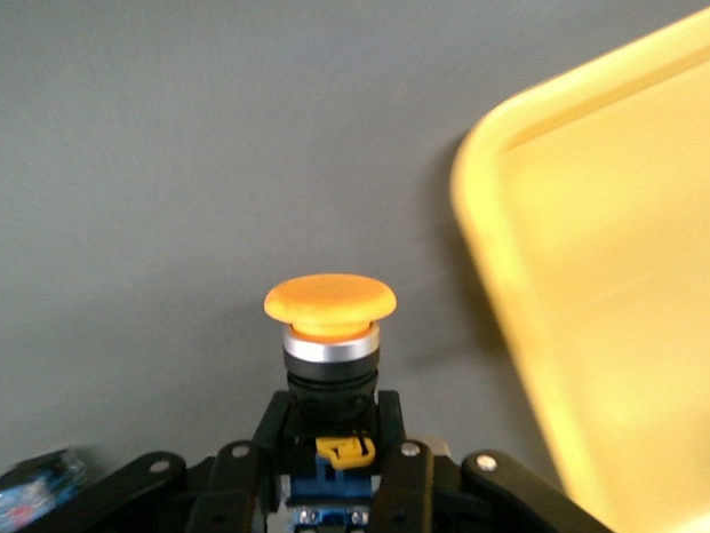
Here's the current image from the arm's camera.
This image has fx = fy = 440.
What is the depth separation between the yellow button @ (330, 301) and the surface at (343, 191), the farther of the two?
Answer: 10.3 centimetres
What is the depth value of the yellow tray @ (604, 278)?
Answer: 24.5 centimetres
Work out how far the yellow button @ (330, 301) is from the yellow tray @ (604, 278).
Answer: 18.5 centimetres
